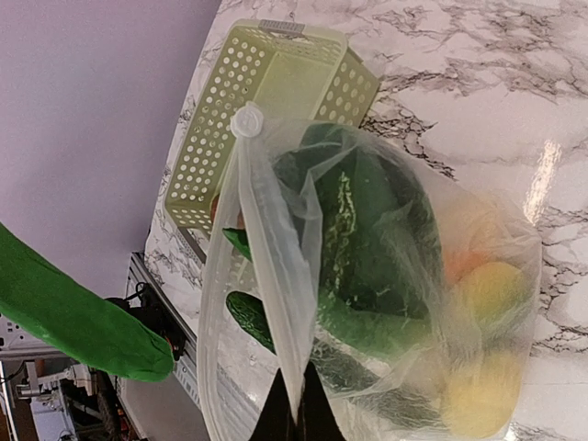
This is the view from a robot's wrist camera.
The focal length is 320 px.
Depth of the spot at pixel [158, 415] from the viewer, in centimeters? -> 63.8 centimeters.
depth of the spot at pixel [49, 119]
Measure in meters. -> 0.493 meters.
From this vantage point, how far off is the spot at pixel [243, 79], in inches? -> 16.5 inches.
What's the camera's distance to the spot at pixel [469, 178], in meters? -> 0.247 meters.
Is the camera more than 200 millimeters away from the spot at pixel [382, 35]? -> Yes.
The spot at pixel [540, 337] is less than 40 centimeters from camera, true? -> Yes.
